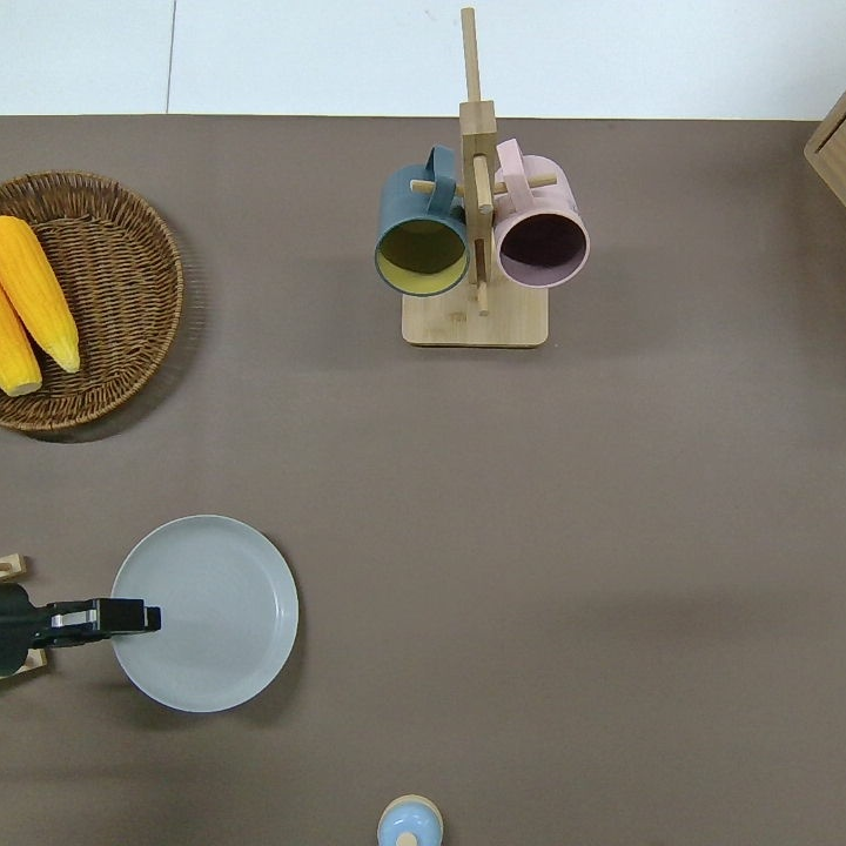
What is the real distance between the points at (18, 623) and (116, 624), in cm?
7.4
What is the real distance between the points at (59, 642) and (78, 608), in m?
0.03
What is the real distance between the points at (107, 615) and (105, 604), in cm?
1.0
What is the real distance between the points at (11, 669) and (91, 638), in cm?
6.5
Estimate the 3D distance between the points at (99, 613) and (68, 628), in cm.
2.7
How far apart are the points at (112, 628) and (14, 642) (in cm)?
6.9
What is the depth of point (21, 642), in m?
0.63
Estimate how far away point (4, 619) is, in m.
0.63
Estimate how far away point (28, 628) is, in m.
0.64
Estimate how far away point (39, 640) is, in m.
0.68
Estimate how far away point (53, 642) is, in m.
0.67
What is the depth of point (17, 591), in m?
0.65
